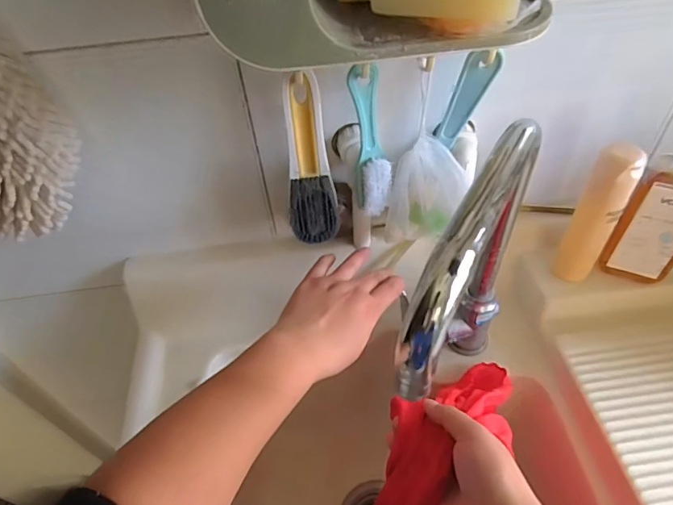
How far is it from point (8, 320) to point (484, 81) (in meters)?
0.73

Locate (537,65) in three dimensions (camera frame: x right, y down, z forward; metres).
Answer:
(0.203, -0.188, 0.470)

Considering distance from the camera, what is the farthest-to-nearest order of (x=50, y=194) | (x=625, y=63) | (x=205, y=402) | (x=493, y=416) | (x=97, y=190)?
(x=97, y=190) → (x=625, y=63) → (x=50, y=194) → (x=493, y=416) → (x=205, y=402)

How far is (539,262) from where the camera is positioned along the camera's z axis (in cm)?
57.0

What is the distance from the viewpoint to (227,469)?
28.0 cm

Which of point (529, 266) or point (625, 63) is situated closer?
point (625, 63)

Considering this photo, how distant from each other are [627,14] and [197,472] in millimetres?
527

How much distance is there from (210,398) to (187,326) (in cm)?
30.5

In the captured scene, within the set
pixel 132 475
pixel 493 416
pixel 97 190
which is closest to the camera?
pixel 132 475

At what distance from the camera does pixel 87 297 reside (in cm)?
78.1

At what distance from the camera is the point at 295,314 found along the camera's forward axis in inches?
15.29

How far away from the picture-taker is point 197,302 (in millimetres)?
592

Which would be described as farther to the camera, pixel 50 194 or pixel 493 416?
pixel 50 194

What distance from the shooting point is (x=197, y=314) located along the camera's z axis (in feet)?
1.95

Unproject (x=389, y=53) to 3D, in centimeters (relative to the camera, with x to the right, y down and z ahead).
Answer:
(3.6, -13.4, 31.5)

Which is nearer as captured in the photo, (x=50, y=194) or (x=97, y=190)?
(x=50, y=194)

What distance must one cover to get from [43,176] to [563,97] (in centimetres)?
51.3

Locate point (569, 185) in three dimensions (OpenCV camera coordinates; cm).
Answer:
(28.2, -8.2, 56.5)

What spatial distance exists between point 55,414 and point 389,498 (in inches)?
28.45

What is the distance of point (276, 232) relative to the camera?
57.2 cm

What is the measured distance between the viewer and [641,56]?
1.522ft

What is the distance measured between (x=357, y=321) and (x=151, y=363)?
0.31 m

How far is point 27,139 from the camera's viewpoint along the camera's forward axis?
1.264 feet
